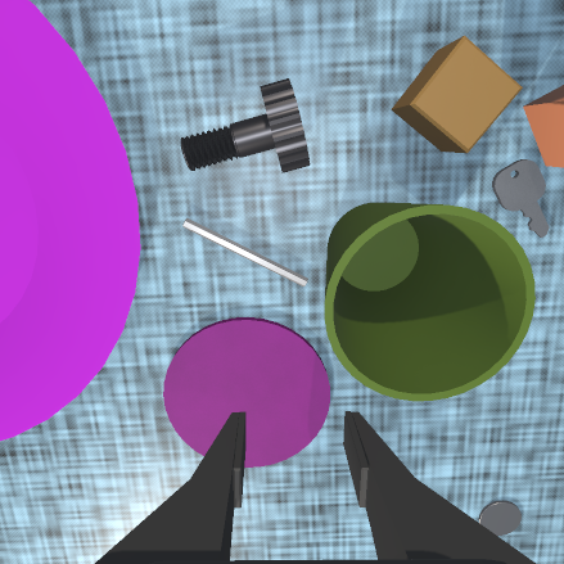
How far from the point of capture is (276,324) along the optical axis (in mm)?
236

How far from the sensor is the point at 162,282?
0.231 metres

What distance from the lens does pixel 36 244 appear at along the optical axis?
21.9 centimetres

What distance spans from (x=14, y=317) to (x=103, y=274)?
0.199 feet

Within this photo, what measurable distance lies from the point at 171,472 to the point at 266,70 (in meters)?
0.234

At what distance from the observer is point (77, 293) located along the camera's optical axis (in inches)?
8.65

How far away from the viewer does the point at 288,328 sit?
0.784 ft

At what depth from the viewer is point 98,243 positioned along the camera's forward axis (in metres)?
0.210

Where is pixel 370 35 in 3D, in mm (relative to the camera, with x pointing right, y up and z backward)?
(41, 114, -194)

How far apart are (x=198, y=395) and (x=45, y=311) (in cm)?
9.3

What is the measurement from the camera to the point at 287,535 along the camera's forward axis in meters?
0.285

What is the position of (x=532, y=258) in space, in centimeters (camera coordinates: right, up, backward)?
(13.1, 1.2, -23.0)

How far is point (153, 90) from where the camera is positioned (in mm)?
200

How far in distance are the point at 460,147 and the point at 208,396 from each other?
182 millimetres

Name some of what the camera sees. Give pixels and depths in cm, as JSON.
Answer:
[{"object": "key", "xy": [522, 193], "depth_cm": 21.6}, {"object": "coaster", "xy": [249, 382], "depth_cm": 24.6}, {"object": "cup", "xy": [425, 298], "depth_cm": 20.5}, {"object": "block", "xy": [456, 96], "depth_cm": 17.3}, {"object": "bolt", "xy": [255, 134], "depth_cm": 18.2}, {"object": "coin", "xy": [500, 517], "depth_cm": 28.0}]
